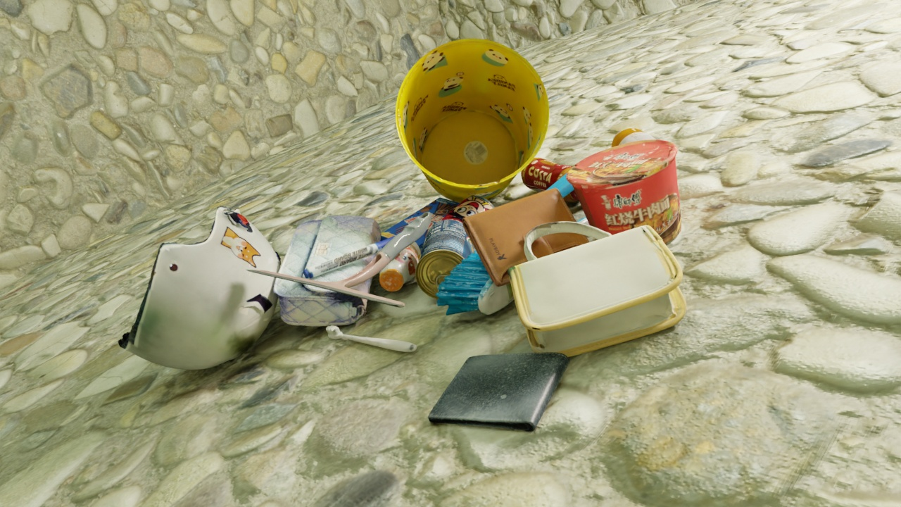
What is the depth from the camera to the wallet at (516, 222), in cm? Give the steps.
Edges: (479, 256), (569, 208)
True span across the line of sight ≈ 12.4 cm
Span in the image = √((569 - 479)² + (256 - 208)²) = 102 px
Focal length ≈ 650 px
Depth = focal length · true span / span in the image = 650 · 12.4 / 102 = 79.0 cm
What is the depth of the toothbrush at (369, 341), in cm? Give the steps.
Edges: (326, 331), (417, 348)
True span across the line of sight ≈ 11.9 cm
Span in the image = √((417 - 326)² + (348 - 331)²) = 93 px
Depth = focal length · true span / span in the image = 650 · 11.9 / 93 = 83.2 cm
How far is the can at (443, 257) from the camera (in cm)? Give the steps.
Edges: (463, 222), (416, 282)
True span across the line of sight ≈ 10.6 cm
Span in the image = √((463 - 416)² + (282 - 222)²) = 76 px
Depth = focal length · true span / span in the image = 650 · 10.6 / 76 = 90.7 cm
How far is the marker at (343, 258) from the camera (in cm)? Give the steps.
Edges: (303, 274), (390, 240)
True span across the line of sight ≈ 13.3 cm
Span in the image = √((390 - 303)² + (274 - 240)²) = 93 px
Depth = focal length · true span / span in the image = 650 · 13.3 / 93 = 93.0 cm
